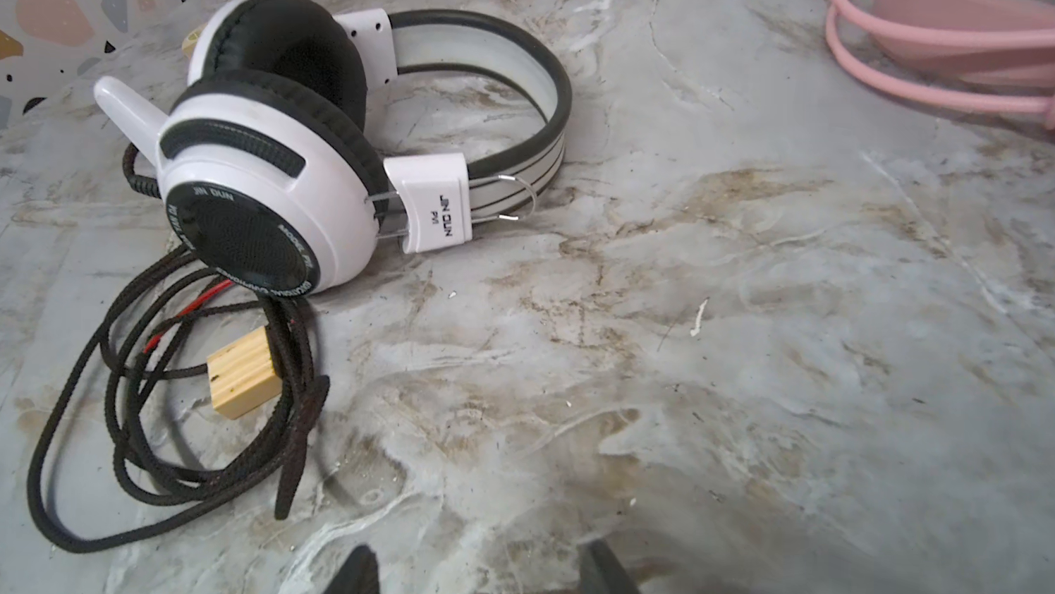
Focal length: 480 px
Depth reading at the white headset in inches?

7.1 inches

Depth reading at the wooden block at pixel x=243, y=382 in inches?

8.5 inches

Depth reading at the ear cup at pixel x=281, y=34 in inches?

8.9 inches

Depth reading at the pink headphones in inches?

7.7 inches

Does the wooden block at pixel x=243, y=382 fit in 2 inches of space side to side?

yes

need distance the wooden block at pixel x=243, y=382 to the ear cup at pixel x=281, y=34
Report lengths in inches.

6.0 inches

